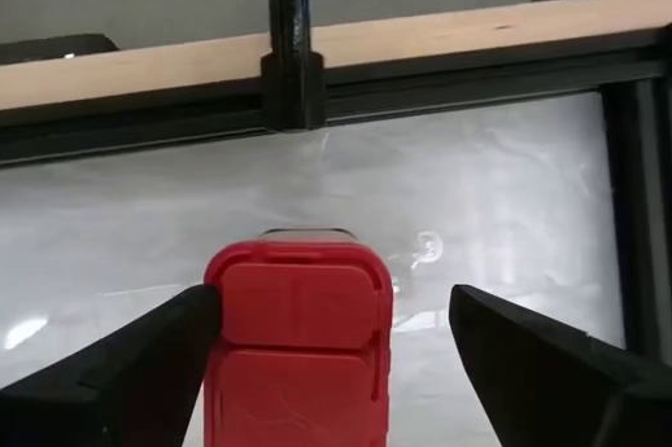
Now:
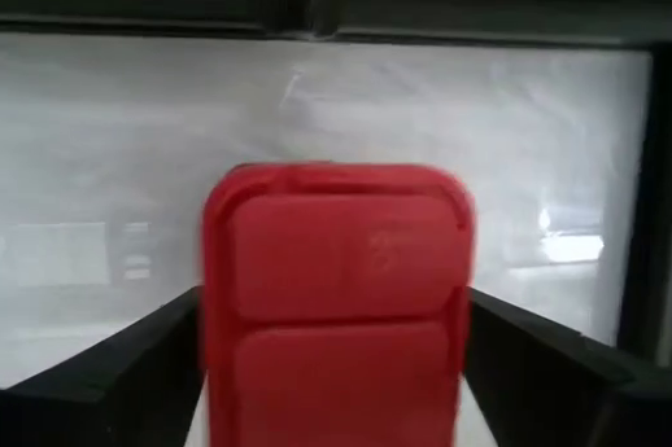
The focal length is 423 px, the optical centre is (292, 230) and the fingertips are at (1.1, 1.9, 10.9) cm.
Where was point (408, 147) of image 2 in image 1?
[402, 198]
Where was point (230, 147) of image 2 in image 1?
[260, 216]
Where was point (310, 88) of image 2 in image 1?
[319, 163]
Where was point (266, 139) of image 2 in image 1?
[288, 206]
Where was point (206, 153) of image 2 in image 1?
[243, 223]
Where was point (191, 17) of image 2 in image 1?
[218, 128]
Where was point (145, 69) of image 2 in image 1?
[192, 167]
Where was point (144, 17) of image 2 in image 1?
[187, 133]
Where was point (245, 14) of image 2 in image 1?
[253, 123]
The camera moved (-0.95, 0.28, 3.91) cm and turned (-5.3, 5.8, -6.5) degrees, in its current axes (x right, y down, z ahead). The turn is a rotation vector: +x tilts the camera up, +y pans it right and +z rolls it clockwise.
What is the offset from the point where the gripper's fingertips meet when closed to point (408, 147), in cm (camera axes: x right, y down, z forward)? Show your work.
Match in image 1: (402, 198)
Lens distortion: small
Without the rotation = (402, 198) rotated by (5.3, -5.8, 6.5) degrees = (363, 170)
Parallax in x = 363 − 408 = -45 px
Pixels from centre = 363 − 292 = 71 px
Depth = (focal length × move right − pixels from centre × move ahead) / parallax = (423 × (-0.95) − 71 × 3.91) / (-45) = (-401.85 − 277.61) / (-45) = -679.46 / (-45) = 15.1 cm
Right of the camera = (x − centre x) × depth / focal length = (408 − 292) × 15.1 / 423 = 4.1 cm
Down from the camera = (y − centre y) × depth / focal length = (147 − 230) × 15.1 / 423 = -3.0 cm
From the fingertips = (right, down, depth) − fingertips = (4.1, -3.0, 15.1) − (1.1, 1.9, 10.9) = (3.0, -4.9, 4.2) cm
Would the fingertips close on that exact spot? no
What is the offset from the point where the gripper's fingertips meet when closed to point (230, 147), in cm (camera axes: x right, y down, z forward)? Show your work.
Match in image 1: (260, 216)
Lens distortion: small
Without the rotation = (260, 216) rotated by (5.3, -5.8, 6.5) degrees = (220, 170)
Parallax in y = 170 − 147 = 23 px
Pixels from centre = 170 − 230 = -60 px
Depth = (focal length × move down − pixels from centre × move ahead) / parallax = (423 × 0.28 − (-60) × 3.91) / 23 = (118.44 − (-234.6)) / 23 = 353.04 / 23 = 15.3 cm
Right of the camera = (x − centre x) × depth / focal length = (230 − 292) × 15.3 / 423 = -2.2 cm
Down from the camera = (y − centre y) × depth / focal length = (147 − 230) × 15.3 / 423 = -3.0 cm
From the fingertips = (right, down, depth) − fingertips = (-2.2, -3.0, 15.3) − (1.1, 1.9, 10.9) = (-3.3, -4.9, 4.4) cm
Would the fingertips close on that exact spot? no
